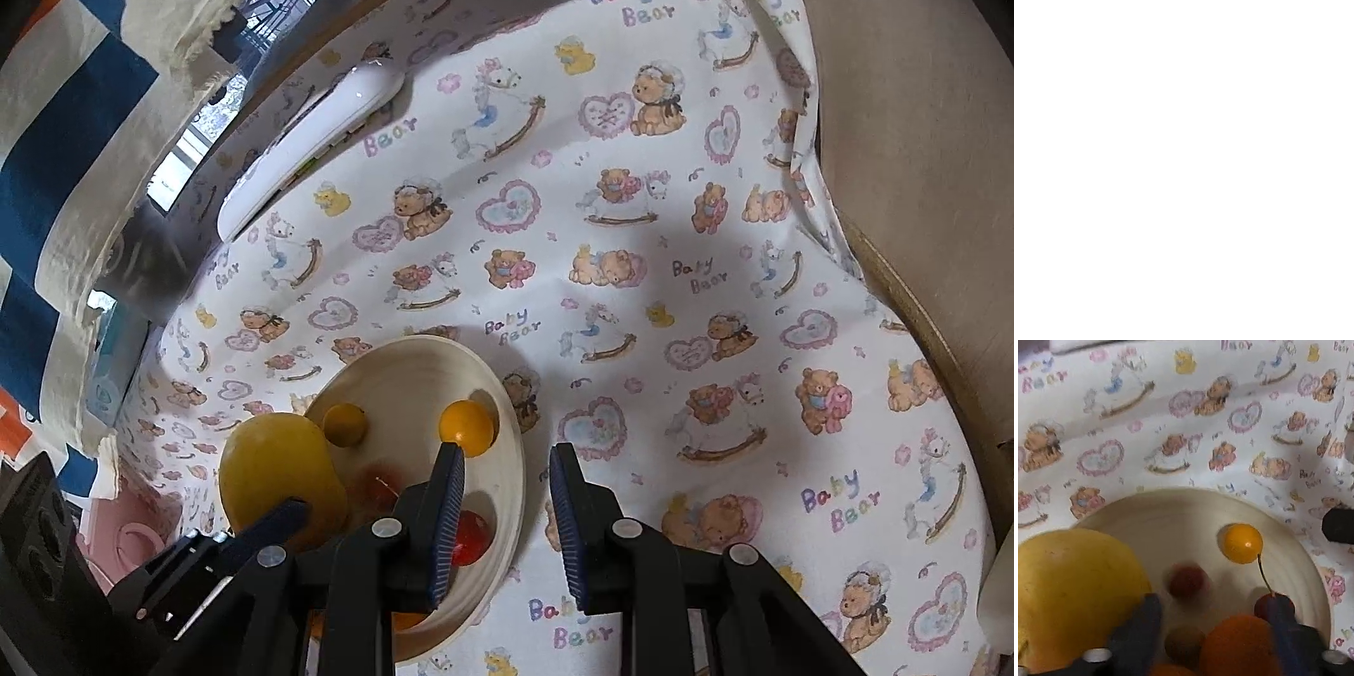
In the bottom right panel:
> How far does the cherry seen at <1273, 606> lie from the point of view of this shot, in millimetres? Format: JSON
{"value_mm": 106}
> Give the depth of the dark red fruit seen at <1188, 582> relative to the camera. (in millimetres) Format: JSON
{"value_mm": 187}
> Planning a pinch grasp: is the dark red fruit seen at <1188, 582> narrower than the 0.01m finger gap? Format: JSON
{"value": false}
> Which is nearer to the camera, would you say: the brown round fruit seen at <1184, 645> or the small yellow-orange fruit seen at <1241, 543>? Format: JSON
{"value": "brown round fruit"}
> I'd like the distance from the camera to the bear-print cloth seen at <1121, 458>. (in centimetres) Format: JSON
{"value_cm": 20.6}
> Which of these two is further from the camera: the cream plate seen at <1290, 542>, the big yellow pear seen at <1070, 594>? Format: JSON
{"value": "cream plate"}
